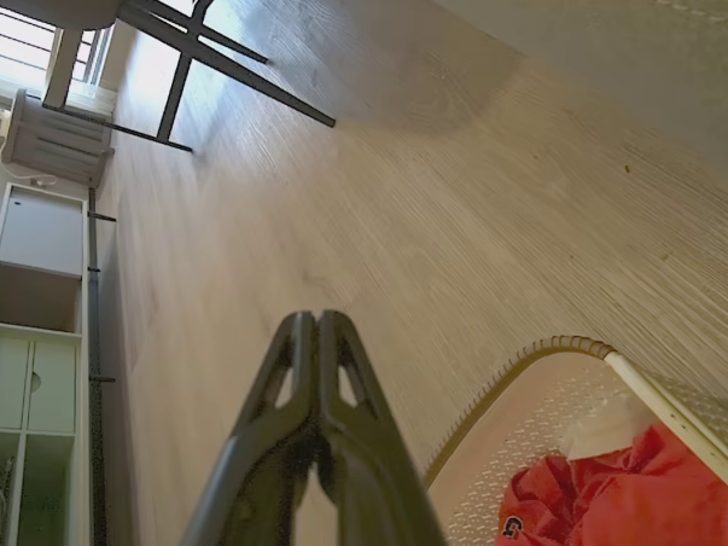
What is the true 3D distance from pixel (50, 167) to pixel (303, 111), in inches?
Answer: Estimated: 119.8 inches.
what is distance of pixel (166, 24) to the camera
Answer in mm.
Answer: I'd estimate 1000 millimeters.
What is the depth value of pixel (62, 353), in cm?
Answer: Maybe 201.9 centimeters.
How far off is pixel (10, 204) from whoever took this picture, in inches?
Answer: Maybe 99.6 inches.
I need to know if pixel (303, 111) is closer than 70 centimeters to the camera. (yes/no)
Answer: no
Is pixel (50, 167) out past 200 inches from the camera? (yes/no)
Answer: no
